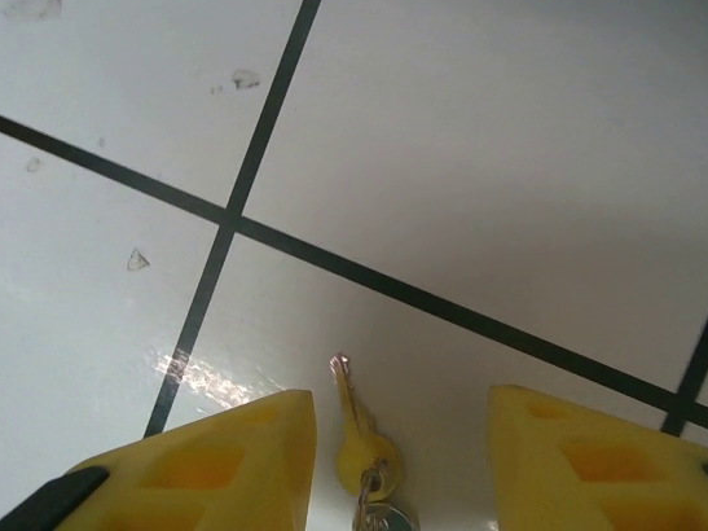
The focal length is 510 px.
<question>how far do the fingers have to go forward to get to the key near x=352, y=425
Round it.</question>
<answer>around 1 centimetre</answer>
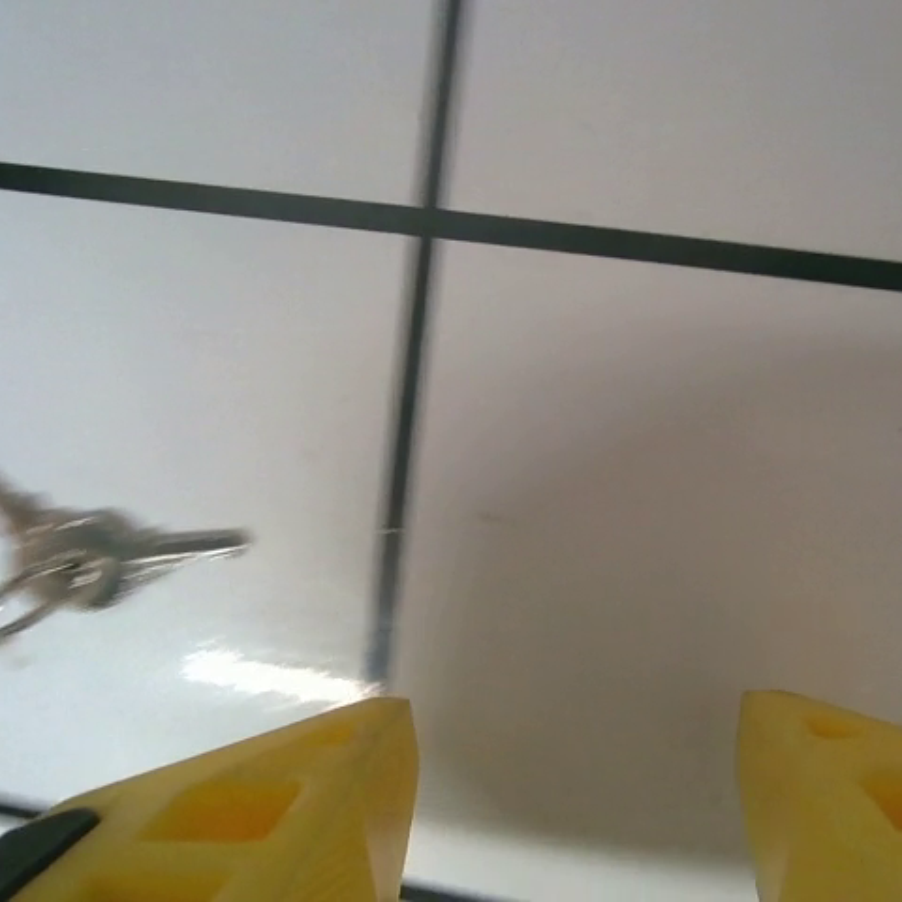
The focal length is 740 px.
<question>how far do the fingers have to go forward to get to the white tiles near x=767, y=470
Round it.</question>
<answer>around 2 centimetres</answer>
